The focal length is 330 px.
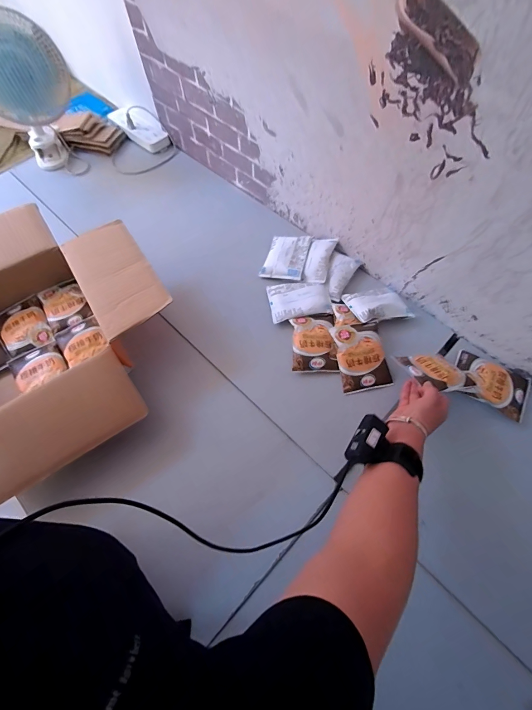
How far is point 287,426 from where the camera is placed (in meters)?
0.609

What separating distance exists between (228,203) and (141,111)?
16.14 inches

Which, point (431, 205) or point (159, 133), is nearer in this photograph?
point (431, 205)

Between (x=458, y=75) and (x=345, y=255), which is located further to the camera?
(x=345, y=255)

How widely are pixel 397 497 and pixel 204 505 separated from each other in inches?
11.91

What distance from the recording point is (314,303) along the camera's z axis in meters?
0.671

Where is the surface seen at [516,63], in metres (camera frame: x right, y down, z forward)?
(0.276, -0.322, 0.362)

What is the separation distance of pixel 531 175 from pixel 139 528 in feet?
2.391

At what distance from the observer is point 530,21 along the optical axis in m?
0.335

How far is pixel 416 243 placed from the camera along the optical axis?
604 mm

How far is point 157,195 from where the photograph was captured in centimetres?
94.2

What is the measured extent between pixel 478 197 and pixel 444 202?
51 millimetres

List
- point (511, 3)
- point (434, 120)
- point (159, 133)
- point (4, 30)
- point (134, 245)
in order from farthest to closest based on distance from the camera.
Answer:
point (159, 133) → point (4, 30) → point (134, 245) → point (434, 120) → point (511, 3)

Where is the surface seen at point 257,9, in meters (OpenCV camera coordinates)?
(-0.015, -0.576, 0.547)

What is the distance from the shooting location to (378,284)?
73.6cm

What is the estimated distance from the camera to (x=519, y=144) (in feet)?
1.323

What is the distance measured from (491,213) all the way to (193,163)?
787mm

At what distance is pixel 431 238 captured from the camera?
575mm

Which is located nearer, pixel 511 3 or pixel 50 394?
pixel 511 3

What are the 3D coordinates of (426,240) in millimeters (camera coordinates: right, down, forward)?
(287, -204, 586)

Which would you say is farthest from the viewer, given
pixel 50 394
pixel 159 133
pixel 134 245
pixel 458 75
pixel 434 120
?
pixel 159 133

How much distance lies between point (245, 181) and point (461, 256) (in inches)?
21.94

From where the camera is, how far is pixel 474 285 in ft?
1.895
